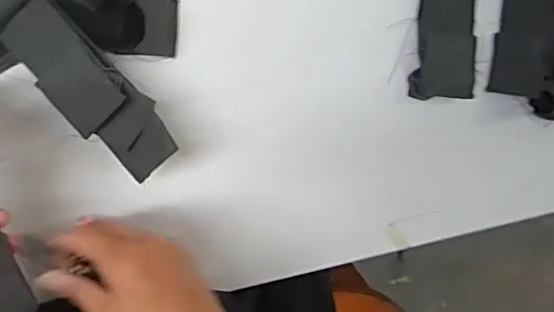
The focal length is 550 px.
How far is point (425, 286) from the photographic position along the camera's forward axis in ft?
4.841

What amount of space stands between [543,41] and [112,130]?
1.180ft

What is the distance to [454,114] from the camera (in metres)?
0.528

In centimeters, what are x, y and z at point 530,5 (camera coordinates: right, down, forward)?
(20.8, -12.8, 49.7)

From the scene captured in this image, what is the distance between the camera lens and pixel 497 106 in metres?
0.534

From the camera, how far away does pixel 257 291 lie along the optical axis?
49.4 centimetres

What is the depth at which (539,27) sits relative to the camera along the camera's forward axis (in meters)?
0.494

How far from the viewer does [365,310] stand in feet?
2.397

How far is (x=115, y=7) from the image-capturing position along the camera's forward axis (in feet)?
1.255

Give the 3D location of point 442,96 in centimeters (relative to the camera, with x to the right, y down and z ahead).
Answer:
(13.7, -5.3, 50.1)

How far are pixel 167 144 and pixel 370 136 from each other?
0.203m

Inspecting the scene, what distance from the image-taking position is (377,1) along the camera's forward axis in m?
0.481

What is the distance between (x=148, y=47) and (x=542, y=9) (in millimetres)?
327

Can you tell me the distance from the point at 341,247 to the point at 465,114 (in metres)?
0.165

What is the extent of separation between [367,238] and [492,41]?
20.5cm

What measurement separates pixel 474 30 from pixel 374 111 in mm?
115

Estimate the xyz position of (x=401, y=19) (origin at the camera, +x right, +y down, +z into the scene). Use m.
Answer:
(0.103, -0.117, 0.487)

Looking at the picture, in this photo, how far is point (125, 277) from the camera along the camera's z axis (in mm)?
307
